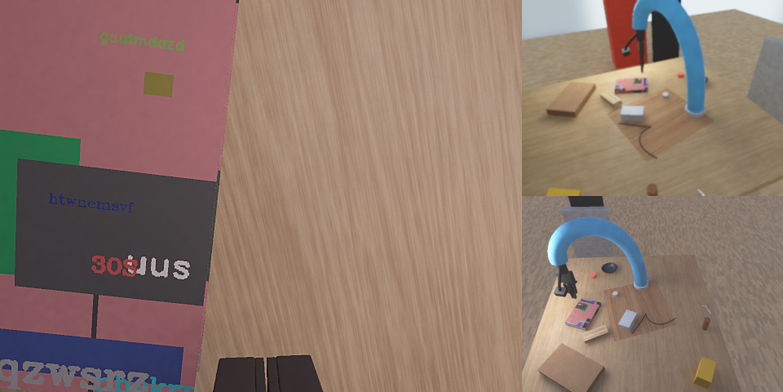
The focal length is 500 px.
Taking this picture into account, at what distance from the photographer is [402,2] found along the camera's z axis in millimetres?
154

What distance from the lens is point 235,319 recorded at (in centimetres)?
17.5

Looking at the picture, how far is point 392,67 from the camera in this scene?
158 millimetres

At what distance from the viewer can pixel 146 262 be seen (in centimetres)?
14.8

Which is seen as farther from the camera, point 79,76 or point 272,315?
point 272,315

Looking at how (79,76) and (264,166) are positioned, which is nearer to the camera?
(79,76)

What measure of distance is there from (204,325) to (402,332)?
6.9 cm

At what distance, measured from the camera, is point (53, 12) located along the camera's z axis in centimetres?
13.3

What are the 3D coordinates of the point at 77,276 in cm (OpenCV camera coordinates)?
(-5.4, 2.4, 14.9)

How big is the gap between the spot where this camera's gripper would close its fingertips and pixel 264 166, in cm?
6.6

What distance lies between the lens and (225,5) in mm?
134

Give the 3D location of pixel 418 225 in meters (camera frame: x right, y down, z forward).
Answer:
(0.053, 0.010, 0.169)

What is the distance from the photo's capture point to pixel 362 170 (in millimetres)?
165

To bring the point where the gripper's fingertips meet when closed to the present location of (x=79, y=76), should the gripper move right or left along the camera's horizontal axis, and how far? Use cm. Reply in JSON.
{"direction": "left", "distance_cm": 5.0}

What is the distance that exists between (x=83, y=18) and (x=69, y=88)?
1.9 cm

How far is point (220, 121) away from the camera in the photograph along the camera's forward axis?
140mm

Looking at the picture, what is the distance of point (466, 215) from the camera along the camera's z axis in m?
0.168

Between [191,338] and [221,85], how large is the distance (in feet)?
0.250

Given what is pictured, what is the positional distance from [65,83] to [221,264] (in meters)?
0.075

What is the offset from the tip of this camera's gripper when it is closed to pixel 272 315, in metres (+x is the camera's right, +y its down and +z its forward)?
(0.003, -0.005, 0.047)

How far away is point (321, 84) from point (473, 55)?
0.048 metres

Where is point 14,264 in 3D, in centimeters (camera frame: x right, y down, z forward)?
(-7.2, 2.0, 14.8)

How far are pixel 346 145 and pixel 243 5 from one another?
0.054 metres
